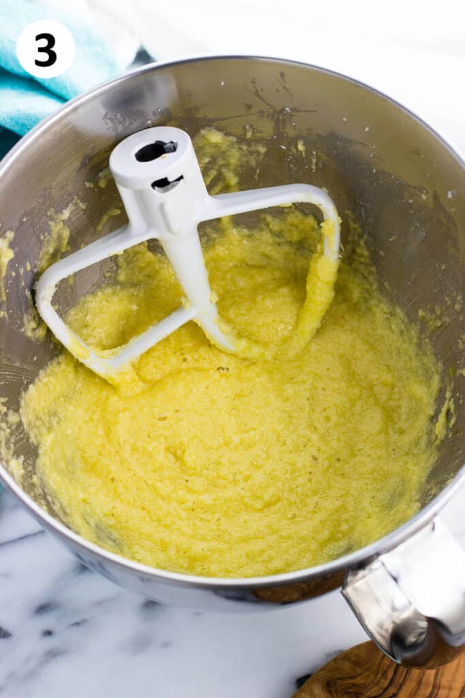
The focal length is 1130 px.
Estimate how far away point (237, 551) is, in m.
0.453
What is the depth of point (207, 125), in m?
0.473
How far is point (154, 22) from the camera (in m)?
0.538
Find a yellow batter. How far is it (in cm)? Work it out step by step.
Pixel: (240, 414)
Edges: (38, 456), (439, 372)
Span in the image = sqrt((439 - 38)**2 + (456 - 372)**2) = 410 px
Physical span ~ 17.5 cm
Depth = focal length * physical span / span in the image = 1130 * 17.5 / 410 = 48.2 cm
